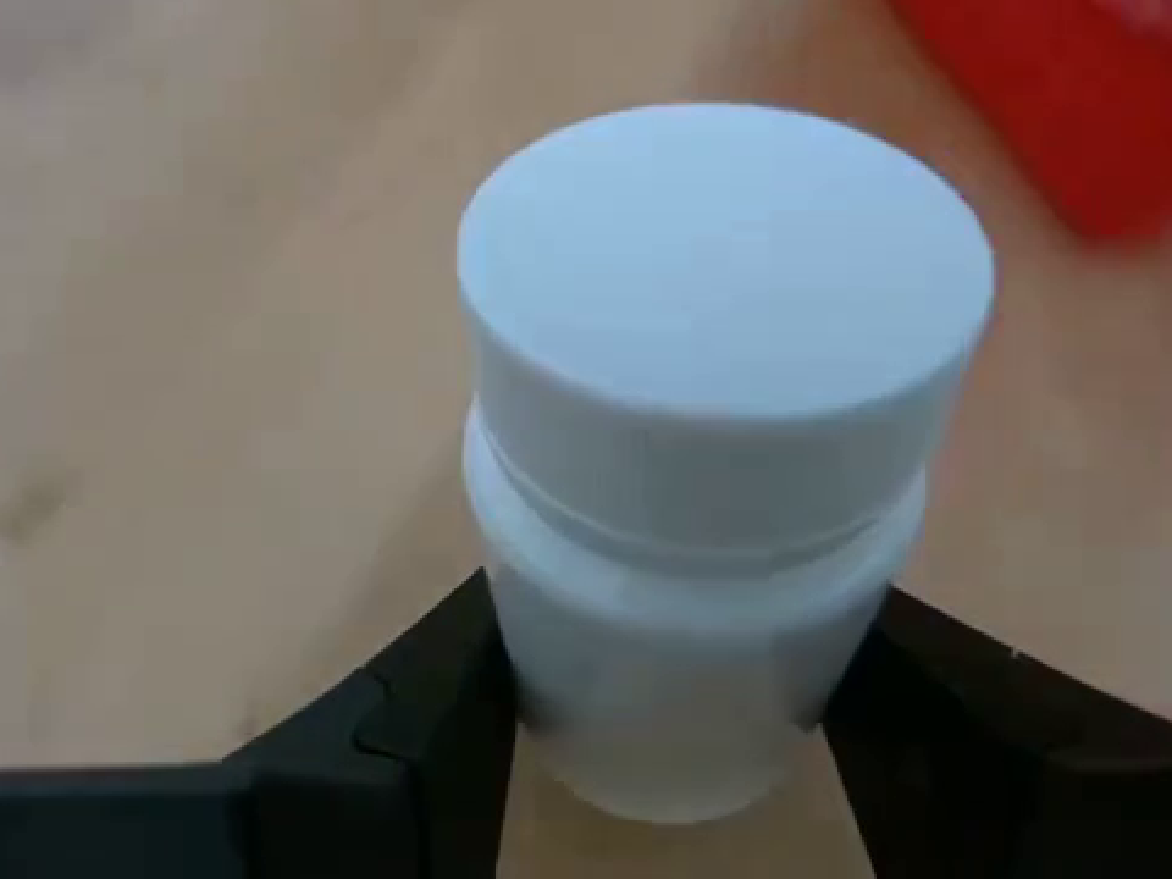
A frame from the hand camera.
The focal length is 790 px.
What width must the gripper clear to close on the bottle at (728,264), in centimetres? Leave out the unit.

3.3

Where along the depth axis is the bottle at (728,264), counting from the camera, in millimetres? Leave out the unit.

50

